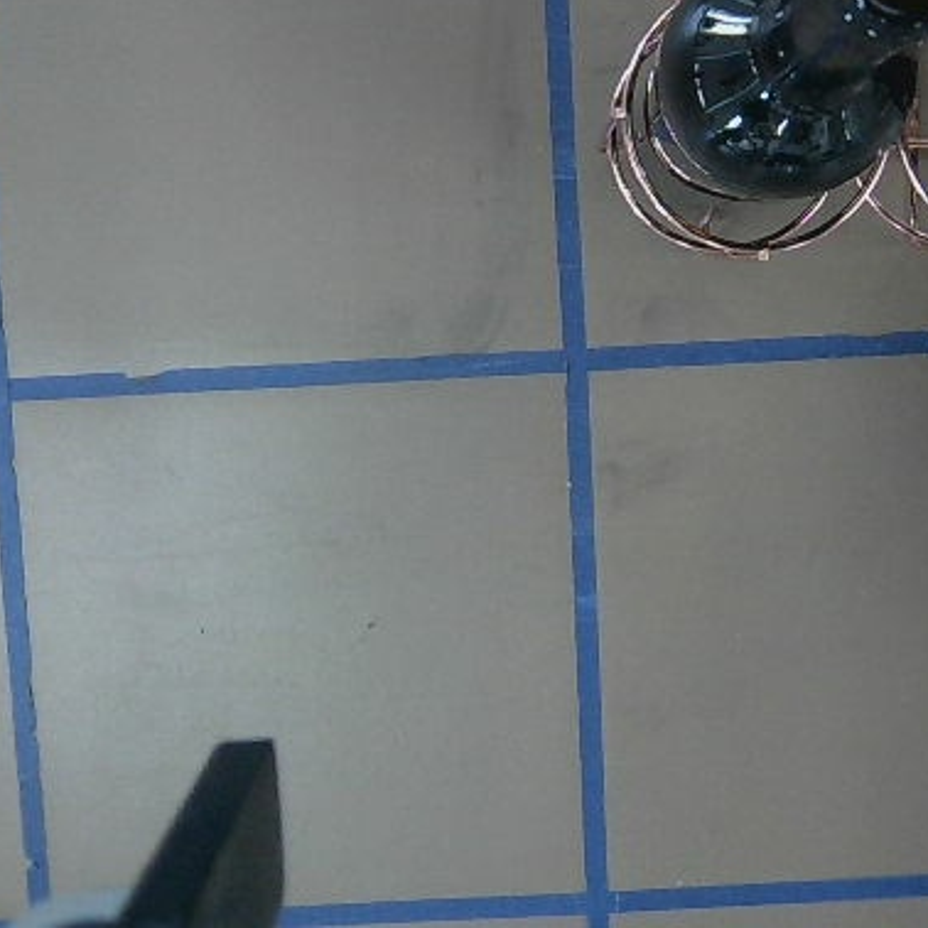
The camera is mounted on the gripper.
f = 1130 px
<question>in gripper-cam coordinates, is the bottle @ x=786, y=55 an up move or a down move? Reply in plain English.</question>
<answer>Pointing the TCP at the bottle @ x=786, y=55 means moving it in the image up.</answer>
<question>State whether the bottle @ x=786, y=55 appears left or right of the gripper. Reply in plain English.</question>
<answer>With respect to the fingers, the bottle @ x=786, y=55 is located on the right.</answer>
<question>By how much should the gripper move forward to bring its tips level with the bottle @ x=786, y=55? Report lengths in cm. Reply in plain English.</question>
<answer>Along the tool axis, the bottle @ x=786, y=55 sits beyond the tool tip by 12.5 centimeters.</answer>
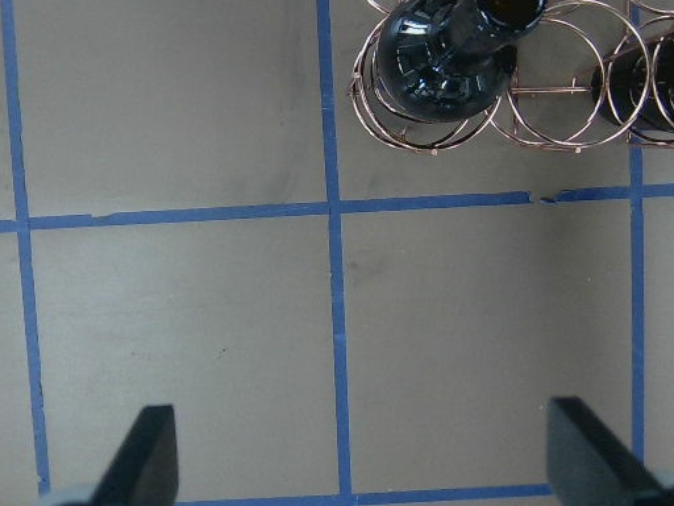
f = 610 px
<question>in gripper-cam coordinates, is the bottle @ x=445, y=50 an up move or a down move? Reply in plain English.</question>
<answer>Pointing the TCP at the bottle @ x=445, y=50 means moving it in the image up.</answer>
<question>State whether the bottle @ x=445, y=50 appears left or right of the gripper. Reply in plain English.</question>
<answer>With respect to the fingers, the bottle @ x=445, y=50 is located on the right.</answer>
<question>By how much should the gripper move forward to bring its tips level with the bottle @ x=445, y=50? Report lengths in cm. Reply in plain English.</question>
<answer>Along the tool axis, the bottle @ x=445, y=50 sits beyond the tool tip by 12.6 centimeters.</answer>
